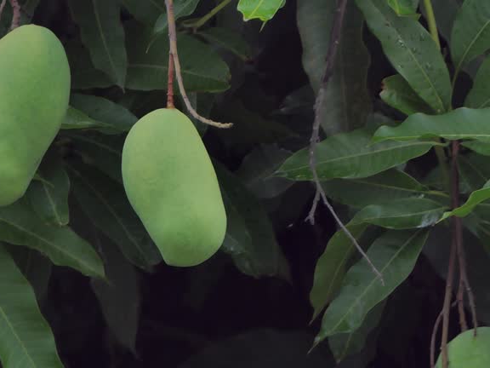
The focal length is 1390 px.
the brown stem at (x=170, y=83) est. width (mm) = 4
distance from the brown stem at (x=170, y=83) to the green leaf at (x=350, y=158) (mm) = 344
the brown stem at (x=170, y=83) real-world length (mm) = 39
